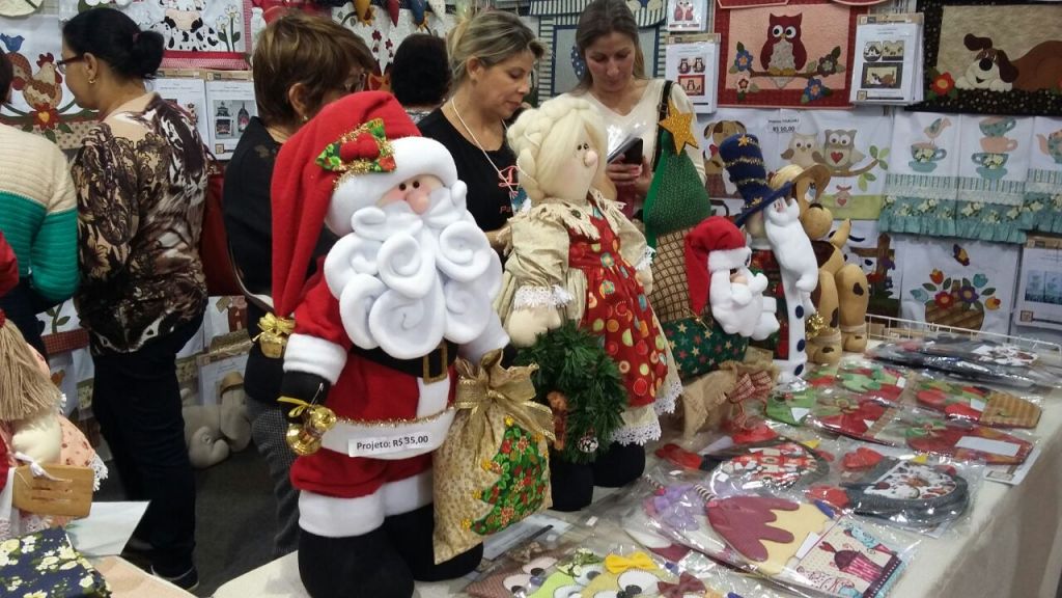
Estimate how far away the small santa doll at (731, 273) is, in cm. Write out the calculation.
Edges: (702, 220), (762, 341)
Actual span: about 26.8 cm
Span in the image = sqrt((762 - 702)^2 + (341 - 220)^2) = 135 px
Focal length: about 850 px
Distance = focal length * actual span / span in the image = 850 * 26.8 / 135 = 168.7 cm
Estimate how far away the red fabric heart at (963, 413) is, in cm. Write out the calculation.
Edges: (944, 408), (981, 415)
Actual span: about 8.1 cm
Span in the image = sqrt((981 - 944)^2 + (415 - 408)^2) = 38 px
Distance = focal length * actual span / span in the image = 850 * 8.1 / 38 = 181.2 cm
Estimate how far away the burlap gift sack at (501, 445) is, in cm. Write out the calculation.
Edges: (461, 358), (461, 554)
Actual span: about 27.1 cm
Span in the image = 554 - 358 = 196 px
Distance = focal length * actual span / span in the image = 850 * 27.1 / 196 = 117.5 cm
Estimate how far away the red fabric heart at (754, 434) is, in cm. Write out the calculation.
Edges: (731, 438), (773, 429)
Actual span: about 8.9 cm
Span in the image = sqrt((773 - 731)^2 + (438 - 429)^2) = 43 px
Distance = focal length * actual span / span in the image = 850 * 8.9 / 43 = 175.9 cm
